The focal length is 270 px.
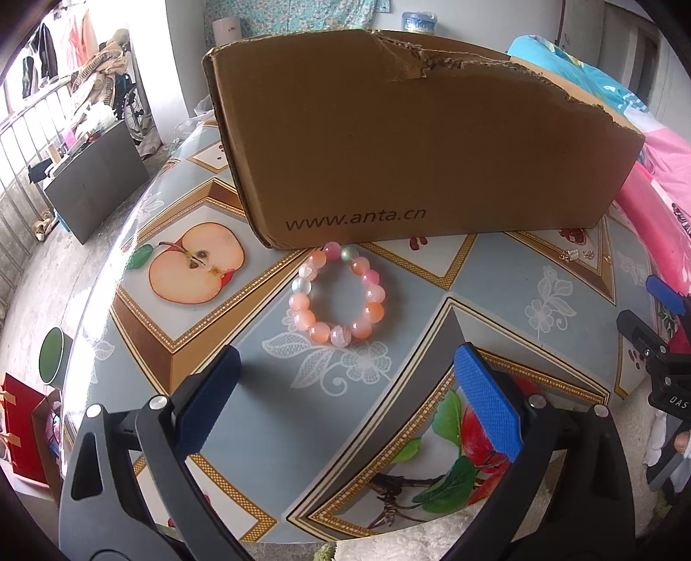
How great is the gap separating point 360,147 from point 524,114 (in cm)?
8.4

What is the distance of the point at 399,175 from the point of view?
0.118 metres

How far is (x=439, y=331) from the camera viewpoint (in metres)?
0.124

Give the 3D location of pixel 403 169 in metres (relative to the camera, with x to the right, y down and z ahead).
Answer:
(0.026, -0.050, 0.116)

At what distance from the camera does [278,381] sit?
110 mm

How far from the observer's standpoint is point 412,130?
9.8cm

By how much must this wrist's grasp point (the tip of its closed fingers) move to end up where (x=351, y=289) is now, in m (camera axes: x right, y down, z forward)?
(0.002, -0.027, 0.008)

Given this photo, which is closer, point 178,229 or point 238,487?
point 238,487

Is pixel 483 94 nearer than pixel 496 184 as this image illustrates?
Yes

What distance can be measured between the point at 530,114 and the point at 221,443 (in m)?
0.210

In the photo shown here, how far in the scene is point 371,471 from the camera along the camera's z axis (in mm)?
87

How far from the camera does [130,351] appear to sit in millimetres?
110

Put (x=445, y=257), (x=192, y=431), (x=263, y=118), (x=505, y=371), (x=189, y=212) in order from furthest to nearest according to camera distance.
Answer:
1. (x=189, y=212)
2. (x=445, y=257)
3. (x=505, y=371)
4. (x=263, y=118)
5. (x=192, y=431)

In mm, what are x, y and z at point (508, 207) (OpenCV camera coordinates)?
(103, -44, 144)

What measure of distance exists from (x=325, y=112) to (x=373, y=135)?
2.3 cm

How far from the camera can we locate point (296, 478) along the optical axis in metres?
0.084

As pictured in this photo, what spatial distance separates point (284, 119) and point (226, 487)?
154 mm

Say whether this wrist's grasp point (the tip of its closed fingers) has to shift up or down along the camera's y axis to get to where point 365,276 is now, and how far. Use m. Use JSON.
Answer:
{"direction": "up", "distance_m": 0.034}

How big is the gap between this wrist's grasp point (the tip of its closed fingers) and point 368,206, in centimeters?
7.1

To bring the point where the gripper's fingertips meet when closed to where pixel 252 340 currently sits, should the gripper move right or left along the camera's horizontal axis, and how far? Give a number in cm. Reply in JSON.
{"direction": "left", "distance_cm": 4.6}

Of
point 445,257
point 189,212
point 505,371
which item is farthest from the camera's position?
point 189,212

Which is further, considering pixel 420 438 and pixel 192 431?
pixel 420 438

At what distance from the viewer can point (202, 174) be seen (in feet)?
0.684

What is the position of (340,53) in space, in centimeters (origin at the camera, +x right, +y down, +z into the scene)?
(-0.2, -7.7, 6.8)

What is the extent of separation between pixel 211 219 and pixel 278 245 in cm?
6.8

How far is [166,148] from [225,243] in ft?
5.944

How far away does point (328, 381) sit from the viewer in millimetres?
110
